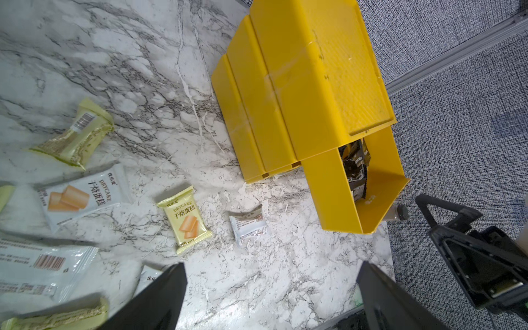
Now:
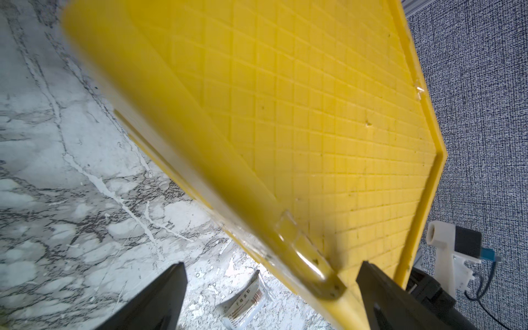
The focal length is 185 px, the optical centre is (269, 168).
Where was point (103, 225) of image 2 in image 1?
[179, 109]
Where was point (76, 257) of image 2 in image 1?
[158, 117]
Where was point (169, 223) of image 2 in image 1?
[214, 132]
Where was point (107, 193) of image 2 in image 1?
[188, 94]
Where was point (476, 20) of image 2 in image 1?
[427, 102]
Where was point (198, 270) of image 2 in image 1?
[221, 174]
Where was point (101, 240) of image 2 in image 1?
[174, 116]
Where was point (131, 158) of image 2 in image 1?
[206, 85]
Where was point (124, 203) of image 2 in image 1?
[194, 105]
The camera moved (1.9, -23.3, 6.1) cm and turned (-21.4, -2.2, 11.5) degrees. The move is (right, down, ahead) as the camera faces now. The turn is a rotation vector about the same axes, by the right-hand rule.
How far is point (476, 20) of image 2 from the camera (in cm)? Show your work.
In image 1: (427, 102)
Lens distortion: small, but non-square pixels can throw off triangulation
Depth: about 46.5 cm
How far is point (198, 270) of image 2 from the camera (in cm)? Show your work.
In image 1: (221, 174)
Lens distortion: small, but non-square pixels can throw off triangulation
Depth: about 26.4 cm
